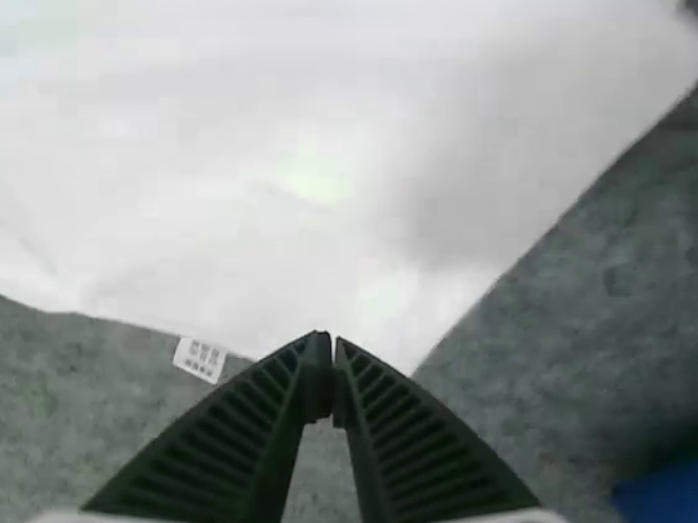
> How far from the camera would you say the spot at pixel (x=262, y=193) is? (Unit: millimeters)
about 165 mm
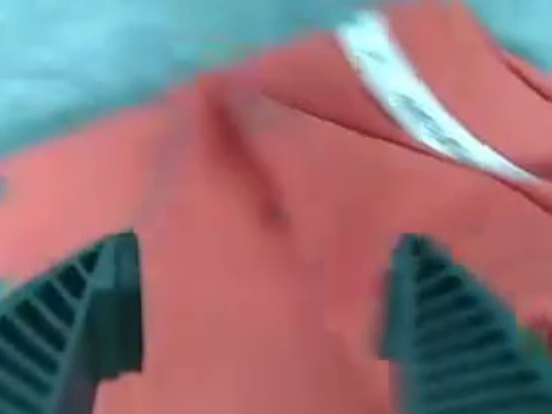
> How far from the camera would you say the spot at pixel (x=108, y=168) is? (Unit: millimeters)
about 232 mm
